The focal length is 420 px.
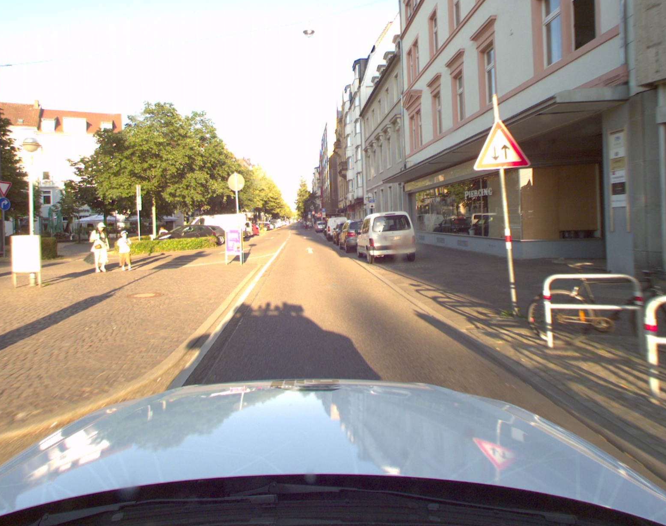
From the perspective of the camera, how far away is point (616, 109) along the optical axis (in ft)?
29.5

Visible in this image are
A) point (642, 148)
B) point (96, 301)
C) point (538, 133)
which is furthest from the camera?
point (538, 133)

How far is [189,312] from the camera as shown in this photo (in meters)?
7.15

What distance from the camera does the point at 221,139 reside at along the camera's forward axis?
32.6 metres

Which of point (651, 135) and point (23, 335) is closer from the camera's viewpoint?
point (23, 335)

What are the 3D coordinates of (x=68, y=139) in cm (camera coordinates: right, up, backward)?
(-4139, 1874, -5997)

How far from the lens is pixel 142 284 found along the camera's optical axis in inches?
399

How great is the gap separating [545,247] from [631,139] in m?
4.75

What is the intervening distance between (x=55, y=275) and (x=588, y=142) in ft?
53.6

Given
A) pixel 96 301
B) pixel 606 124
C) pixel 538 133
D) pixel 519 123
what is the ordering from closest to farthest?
pixel 96 301
pixel 606 124
pixel 519 123
pixel 538 133

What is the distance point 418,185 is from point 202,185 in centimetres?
1482

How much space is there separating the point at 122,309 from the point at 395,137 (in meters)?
24.4

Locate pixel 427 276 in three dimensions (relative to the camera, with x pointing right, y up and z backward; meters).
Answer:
(2.38, -0.32, -11.22)

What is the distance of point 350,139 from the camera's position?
49965 millimetres

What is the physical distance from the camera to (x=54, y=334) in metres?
5.60

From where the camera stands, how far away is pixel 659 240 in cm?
845

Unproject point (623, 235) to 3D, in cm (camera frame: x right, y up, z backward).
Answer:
(596, 59, -920)

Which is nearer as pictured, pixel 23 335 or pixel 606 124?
pixel 23 335

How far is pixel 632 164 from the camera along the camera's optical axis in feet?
28.7

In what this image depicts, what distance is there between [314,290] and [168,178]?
1950cm

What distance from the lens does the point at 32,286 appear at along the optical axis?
9.81m

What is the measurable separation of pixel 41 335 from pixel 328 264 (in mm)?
10618

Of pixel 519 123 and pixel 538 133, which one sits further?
pixel 538 133
